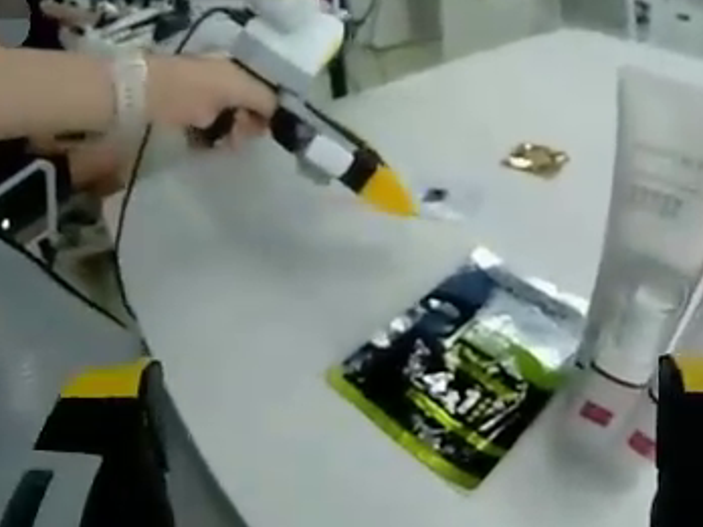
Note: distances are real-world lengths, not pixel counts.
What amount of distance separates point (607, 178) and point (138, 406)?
1.467 ft

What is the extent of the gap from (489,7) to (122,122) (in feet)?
8.866

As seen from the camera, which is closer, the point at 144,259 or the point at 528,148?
the point at 144,259

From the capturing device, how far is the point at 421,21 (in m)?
3.115

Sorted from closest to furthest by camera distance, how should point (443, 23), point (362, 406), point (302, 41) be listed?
point (362, 406) < point (302, 41) < point (443, 23)

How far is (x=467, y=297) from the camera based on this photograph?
299mm

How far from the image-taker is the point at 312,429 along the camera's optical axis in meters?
0.244

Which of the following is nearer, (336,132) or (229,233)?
(336,132)

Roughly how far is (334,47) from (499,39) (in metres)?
2.570

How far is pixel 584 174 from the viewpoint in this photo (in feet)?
1.294

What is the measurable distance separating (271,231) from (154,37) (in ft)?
1.777

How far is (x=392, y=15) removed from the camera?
3.188m

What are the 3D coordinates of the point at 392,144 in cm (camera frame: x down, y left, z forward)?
(-14.4, -4.9, 50.3)

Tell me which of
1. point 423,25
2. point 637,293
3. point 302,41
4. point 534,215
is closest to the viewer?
point 637,293

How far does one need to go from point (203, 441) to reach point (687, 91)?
0.987 ft

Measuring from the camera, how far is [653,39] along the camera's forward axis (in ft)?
5.310

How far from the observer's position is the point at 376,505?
7.95 inches

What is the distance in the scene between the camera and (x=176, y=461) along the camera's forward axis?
232 millimetres

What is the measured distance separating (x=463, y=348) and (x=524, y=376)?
4.4 cm

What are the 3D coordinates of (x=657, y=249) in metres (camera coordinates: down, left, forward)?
(0.000, -0.117, 0.136)

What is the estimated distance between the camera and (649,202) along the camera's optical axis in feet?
0.434

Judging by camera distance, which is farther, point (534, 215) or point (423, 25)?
point (423, 25)

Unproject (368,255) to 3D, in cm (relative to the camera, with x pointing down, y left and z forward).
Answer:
(-0.7, -1.4, 35.5)
